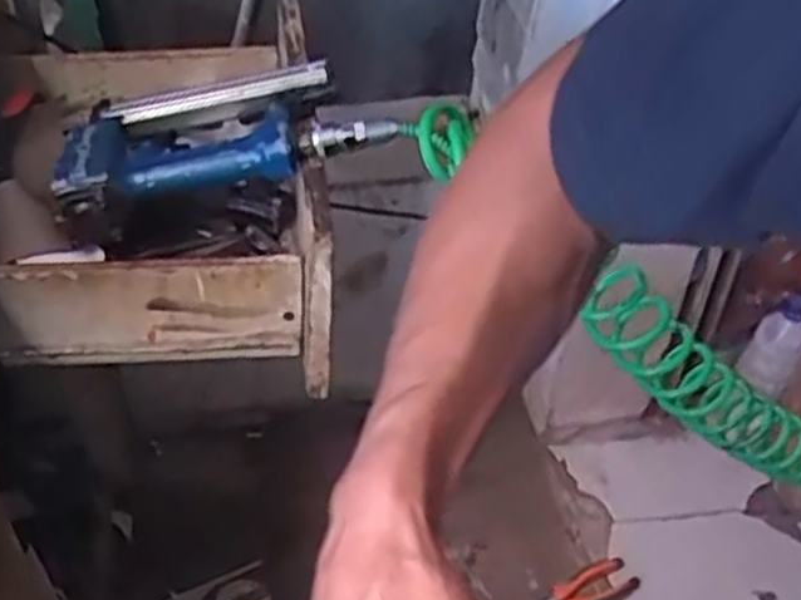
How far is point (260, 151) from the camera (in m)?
0.698
